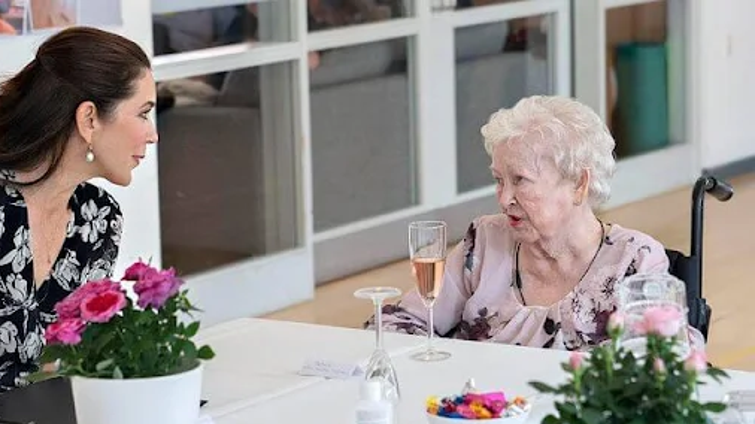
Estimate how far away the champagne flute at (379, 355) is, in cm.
259.5
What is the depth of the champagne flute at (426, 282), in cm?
301.0
